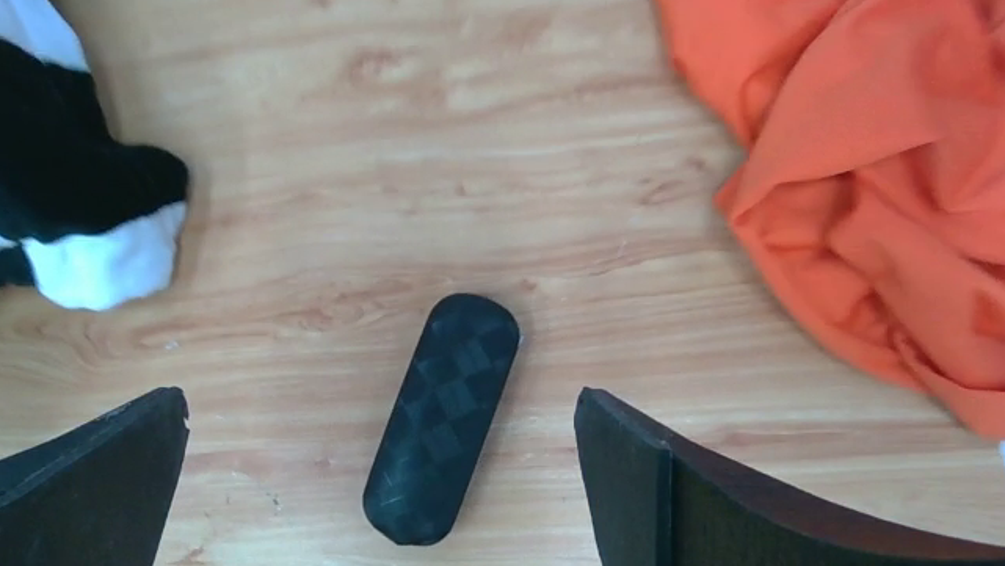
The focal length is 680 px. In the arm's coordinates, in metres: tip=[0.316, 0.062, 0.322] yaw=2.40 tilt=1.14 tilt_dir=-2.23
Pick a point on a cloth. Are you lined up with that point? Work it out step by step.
Cloth: pixel (883, 74)
Going straight down, the gripper lands at: (471, 465)
Gap right in the picture ≈ 0.241 m
Gap up in the picture ≈ 0.213 m
Picture right, in the arm's axes = (cos(yaw), sin(yaw)) = (cos(2.40), sin(2.40)) = (-0.737, 0.675)
Picture up, in the arm's axes = (-sin(yaw), cos(yaw)) = (-0.675, -0.737)
Move = gap right × picture right + gap up × picture up = 0.241 × (-0.737, 0.675) + 0.213 × (-0.675, -0.737) = (-0.321, 0.006) m
Target = tip + move = (0.316, 0.062) + (-0.321, 0.006) = (-0.005, 0.068) m
Distance to move = √((-0.321)² + 0.006²) = 0.321 m
Lined up (within 0.02 m)? 0.321 ≥ 0.02, so no
